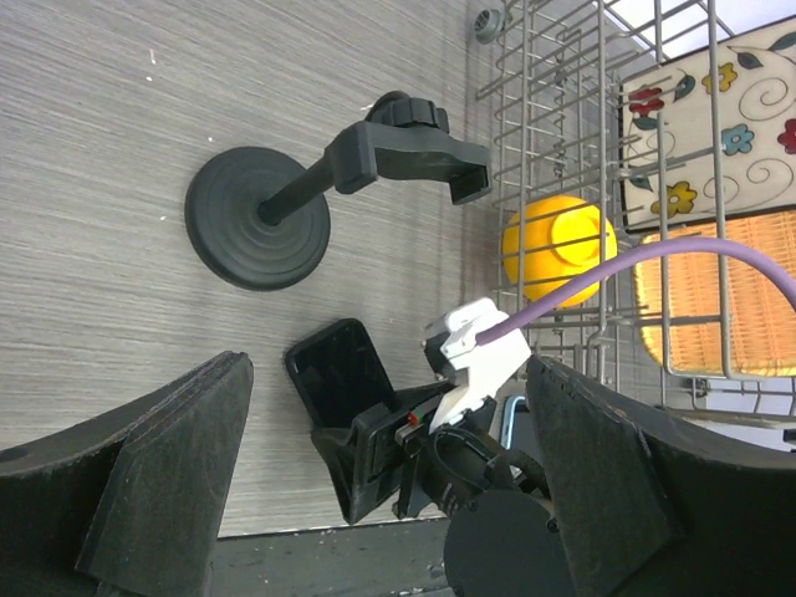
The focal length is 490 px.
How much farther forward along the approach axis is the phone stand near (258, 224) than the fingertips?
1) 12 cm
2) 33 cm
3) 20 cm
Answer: 3)
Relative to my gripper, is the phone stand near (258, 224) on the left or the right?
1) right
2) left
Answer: 2)
